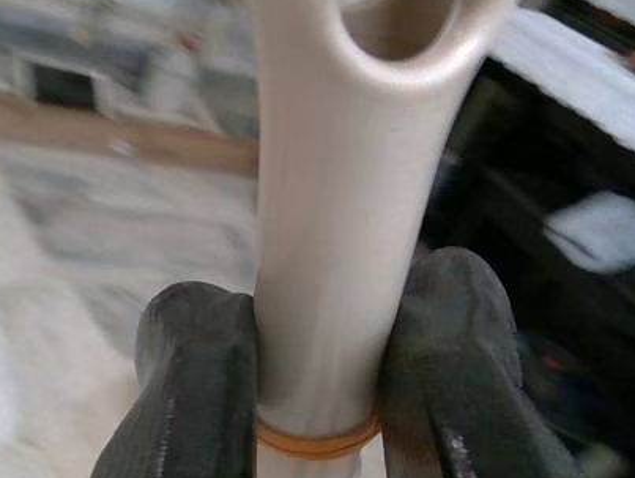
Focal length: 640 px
The camera sees point [263, 308] at a depth of 8.9 centimetres.
The 3D distance between point [427, 156] and point [377, 380] comes to 3.6 centimetres.
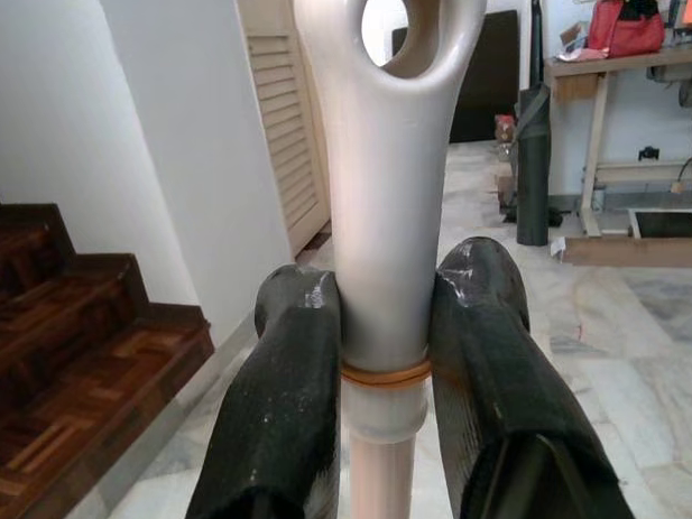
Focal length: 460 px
The camera sees point [640, 369] at a depth of 115.2 centimetres.
The 3D distance between point [508, 265] and point [383, 272] comes to 4.0 centimetres.
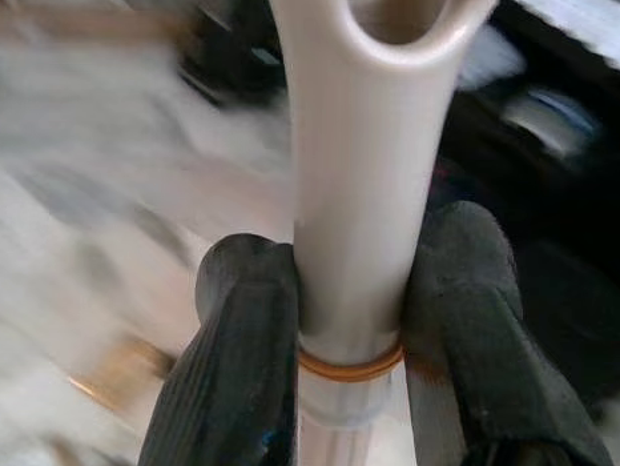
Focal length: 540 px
The camera sees point [145, 276] at a depth of 107.8 centimetres.
The 3D distance between point [586, 7] and point [374, 64] comes to 130.5 centimetres.
